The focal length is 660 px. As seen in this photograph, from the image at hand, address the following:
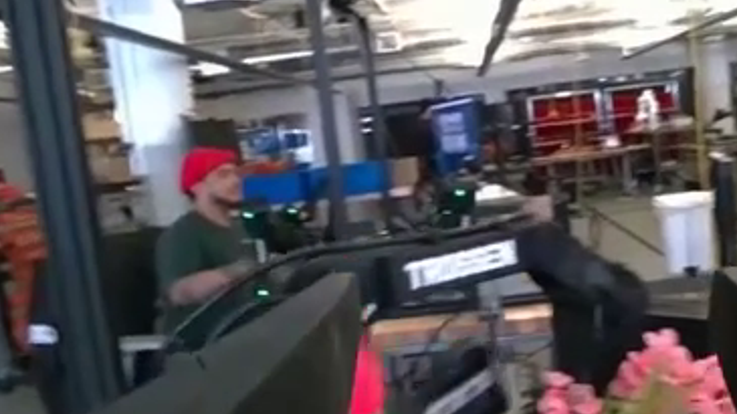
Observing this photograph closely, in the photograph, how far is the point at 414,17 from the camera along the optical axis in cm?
490.1

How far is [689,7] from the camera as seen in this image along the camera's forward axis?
4.718 m

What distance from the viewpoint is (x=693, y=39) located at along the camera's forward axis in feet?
15.584

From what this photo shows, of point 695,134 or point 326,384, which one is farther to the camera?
point 695,134

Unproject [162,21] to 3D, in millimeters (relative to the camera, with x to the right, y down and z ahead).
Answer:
(-1450, -1333, 4909)

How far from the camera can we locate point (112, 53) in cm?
478.5

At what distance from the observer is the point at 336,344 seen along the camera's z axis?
9.9 centimetres

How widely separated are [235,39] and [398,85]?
4.052 ft

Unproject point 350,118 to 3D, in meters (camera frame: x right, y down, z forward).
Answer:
(-0.100, -0.558, 4.161)

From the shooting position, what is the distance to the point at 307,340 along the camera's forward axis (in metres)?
0.087

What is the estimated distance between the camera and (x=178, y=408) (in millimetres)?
66

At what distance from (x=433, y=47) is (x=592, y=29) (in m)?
1.258

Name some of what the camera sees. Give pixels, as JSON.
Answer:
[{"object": "red cap", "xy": [208, 166]}]

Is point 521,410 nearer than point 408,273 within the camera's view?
Yes

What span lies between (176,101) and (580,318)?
15.402 ft

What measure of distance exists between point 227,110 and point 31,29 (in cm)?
450.4

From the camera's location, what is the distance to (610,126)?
4832 mm

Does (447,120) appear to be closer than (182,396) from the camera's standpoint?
No
